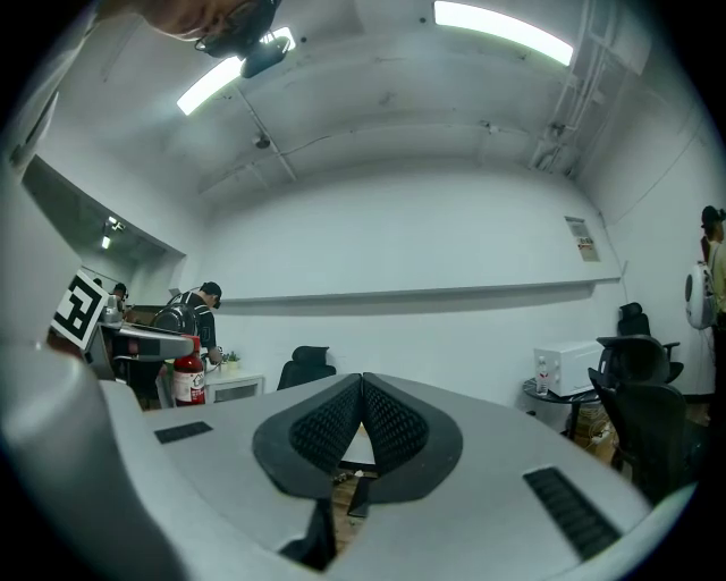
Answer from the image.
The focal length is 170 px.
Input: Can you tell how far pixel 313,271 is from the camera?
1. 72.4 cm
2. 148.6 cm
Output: 2
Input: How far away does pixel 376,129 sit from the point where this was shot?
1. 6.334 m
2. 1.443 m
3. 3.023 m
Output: 2
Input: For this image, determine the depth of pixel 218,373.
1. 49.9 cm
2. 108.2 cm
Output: 2
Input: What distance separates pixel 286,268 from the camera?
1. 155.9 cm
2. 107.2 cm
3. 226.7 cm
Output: 1
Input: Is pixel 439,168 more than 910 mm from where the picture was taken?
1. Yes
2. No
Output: 1
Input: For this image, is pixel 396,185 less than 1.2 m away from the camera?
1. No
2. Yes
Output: 1
